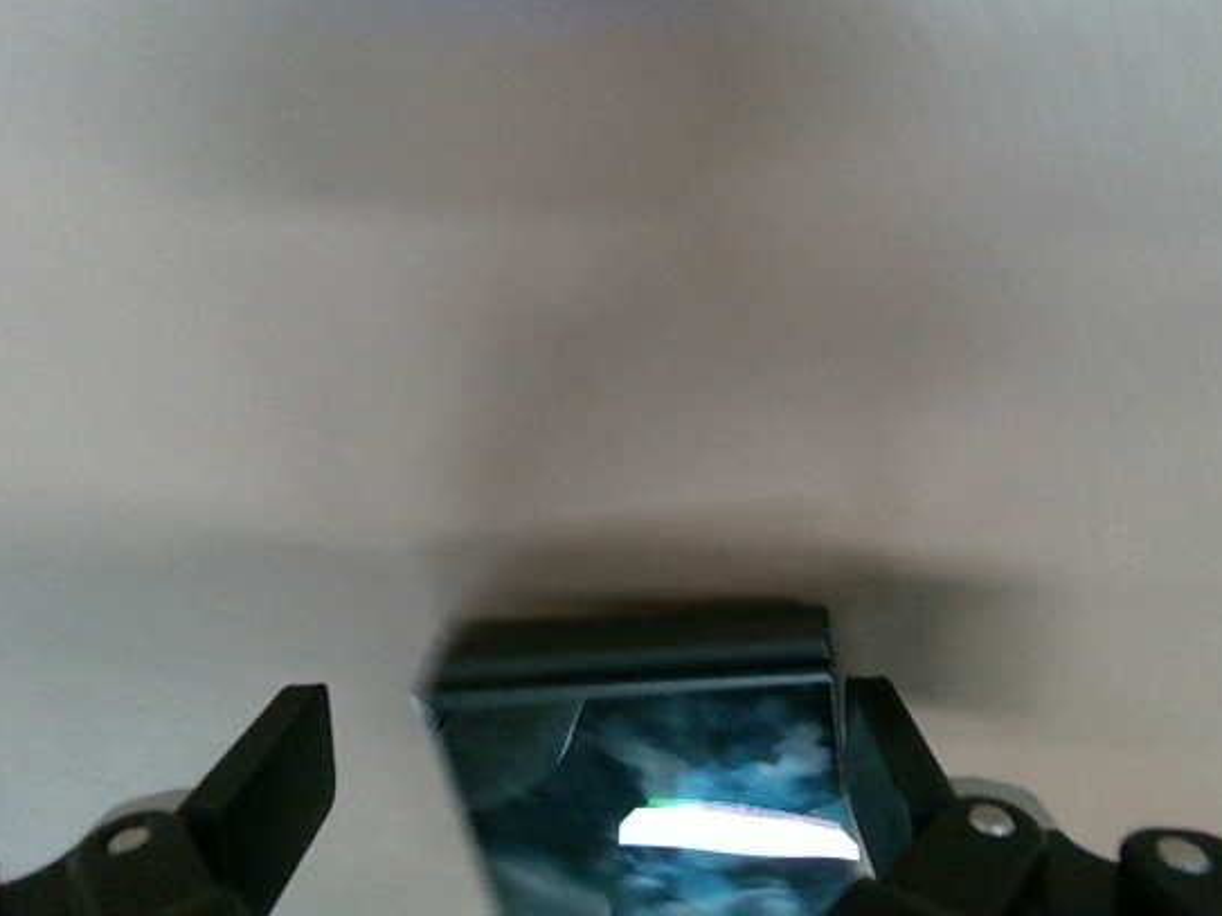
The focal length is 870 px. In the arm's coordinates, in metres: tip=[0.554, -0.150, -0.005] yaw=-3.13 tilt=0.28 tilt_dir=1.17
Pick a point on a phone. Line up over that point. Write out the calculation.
Phone: at (644, 768)
Going straight down, the gripper lands at: (589, 696)
Error right in the image ≈ 0.011 m
Error up in the image ≈ -0.008 m
Image right, in the arm's axes = (cos(yaw), sin(yaw)) = (cos(-3.13), sin(-3.13)) = (-1.000, -0.012)
Image up, in the arm's axes = (-sin(yaw), cos(yaw)) = (0.012, -1.000)
Move = error right * image right + error up * image up = 0.011 * (-1.000, -0.012) + (-0.008) * (0.012, -1.000) = (-0.011, 0.008) m
Goal = tip + move = (0.554, -0.150) + (-0.011, 0.008) = (0.543, -0.142) m
Distance to move = sqrt((-0.011)^2 + 0.008^2) = 0.014 m
Lined up before the move (within 0.02 m)? 0.014 < 0.02, so yes
